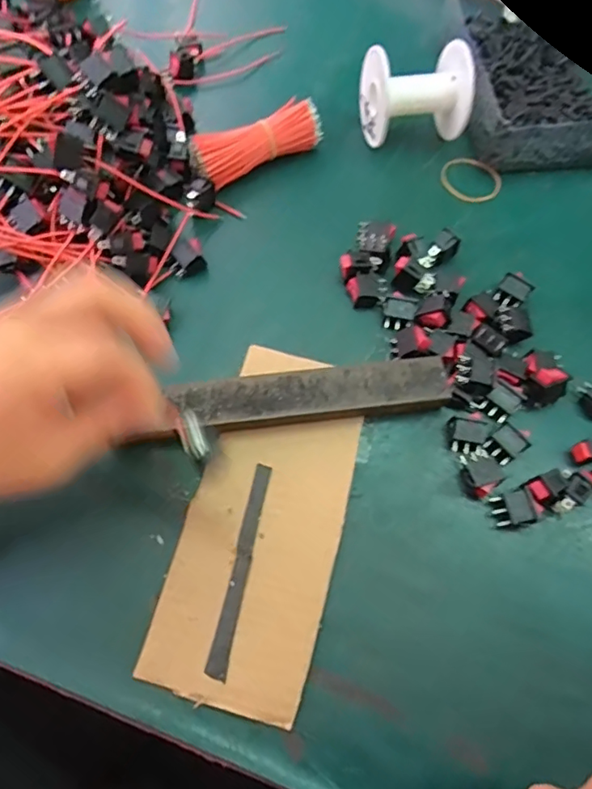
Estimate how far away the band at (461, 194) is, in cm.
41.6
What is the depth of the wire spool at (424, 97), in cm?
40.6
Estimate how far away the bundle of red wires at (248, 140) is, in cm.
39.9
